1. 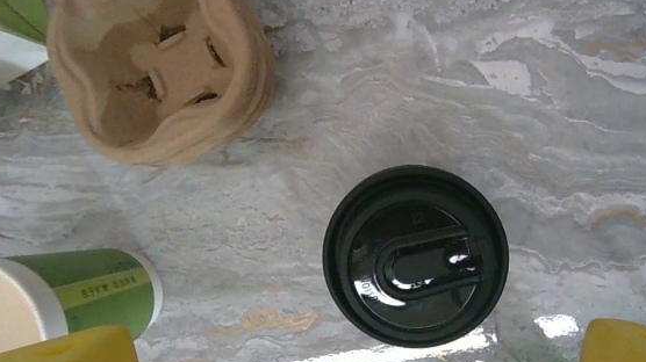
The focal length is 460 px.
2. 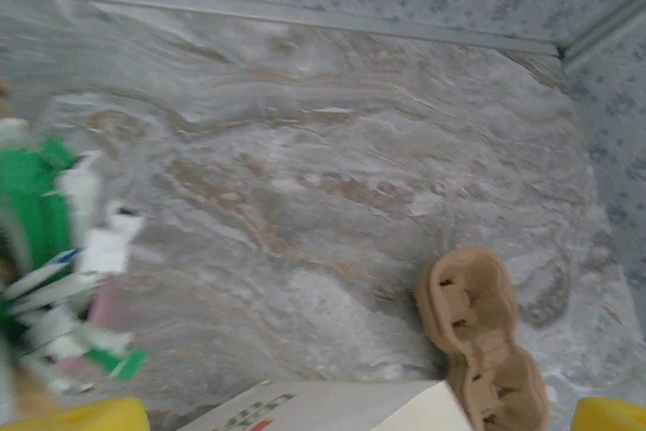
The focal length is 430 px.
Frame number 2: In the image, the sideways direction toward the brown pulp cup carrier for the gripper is right.
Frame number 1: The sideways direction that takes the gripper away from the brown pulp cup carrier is right.
